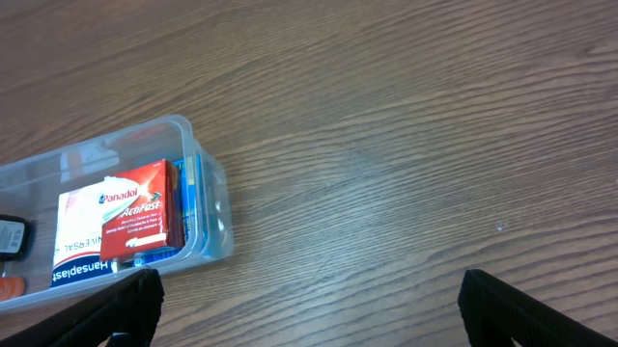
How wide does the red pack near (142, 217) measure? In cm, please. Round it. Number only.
7

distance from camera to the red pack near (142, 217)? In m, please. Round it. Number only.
0.29

